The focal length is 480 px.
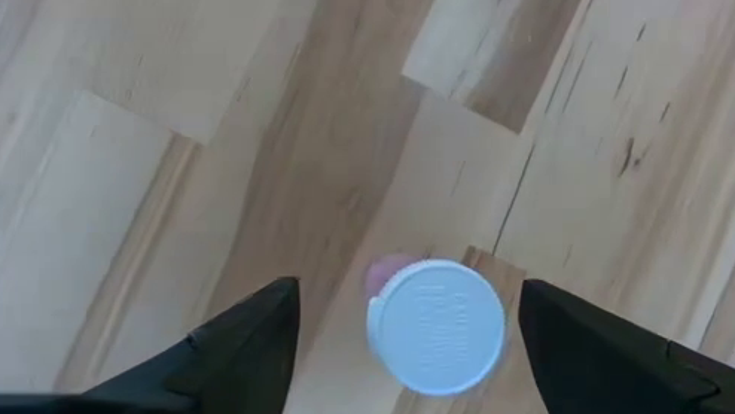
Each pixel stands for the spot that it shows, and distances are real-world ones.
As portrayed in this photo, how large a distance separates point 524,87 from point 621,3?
0.147 ft

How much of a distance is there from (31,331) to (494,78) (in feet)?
0.558

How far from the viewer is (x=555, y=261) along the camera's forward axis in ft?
0.528

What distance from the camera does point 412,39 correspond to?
0.521 ft

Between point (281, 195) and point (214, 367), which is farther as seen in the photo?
point (281, 195)

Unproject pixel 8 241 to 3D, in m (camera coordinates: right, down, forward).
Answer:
(-0.113, 0.011, 0.151)

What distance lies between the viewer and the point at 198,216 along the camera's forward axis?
6.10 inches

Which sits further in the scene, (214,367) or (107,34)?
(107,34)

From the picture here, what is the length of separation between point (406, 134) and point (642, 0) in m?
0.094

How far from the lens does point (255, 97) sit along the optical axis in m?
0.156

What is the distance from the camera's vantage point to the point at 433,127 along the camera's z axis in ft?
0.522

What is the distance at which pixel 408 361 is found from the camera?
95mm

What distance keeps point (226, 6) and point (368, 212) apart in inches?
3.14

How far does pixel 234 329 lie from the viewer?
7.7cm

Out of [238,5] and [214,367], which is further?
[238,5]

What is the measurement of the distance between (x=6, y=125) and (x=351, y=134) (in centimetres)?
10.8

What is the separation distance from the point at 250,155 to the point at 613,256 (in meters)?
0.126

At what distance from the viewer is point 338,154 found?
158mm

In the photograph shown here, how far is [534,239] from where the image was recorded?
161 mm

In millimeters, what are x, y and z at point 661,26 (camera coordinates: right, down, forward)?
(101, -62, 164)

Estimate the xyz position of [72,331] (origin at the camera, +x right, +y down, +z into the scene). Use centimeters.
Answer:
(-9.4, 4.0, 15.3)
